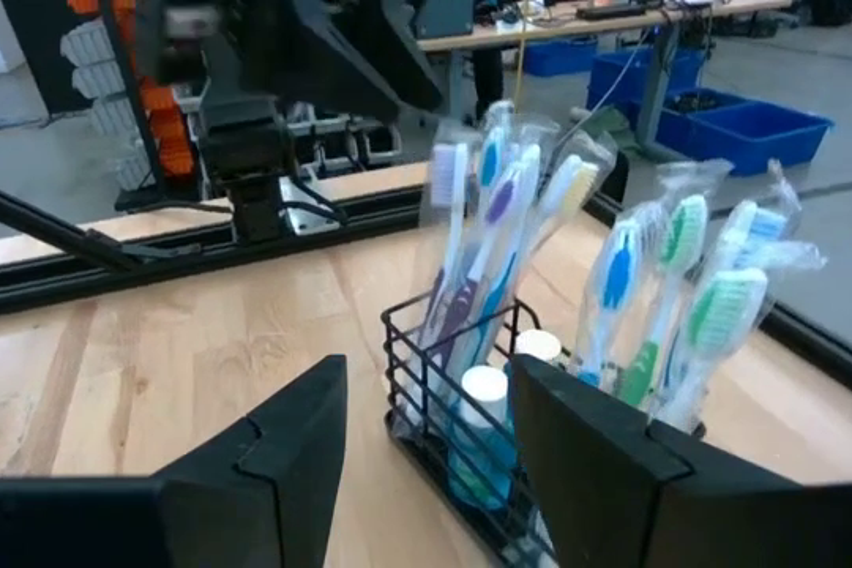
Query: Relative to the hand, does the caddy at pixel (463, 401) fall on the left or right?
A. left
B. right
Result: B.
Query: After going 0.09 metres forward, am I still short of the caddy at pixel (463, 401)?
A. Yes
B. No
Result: A.
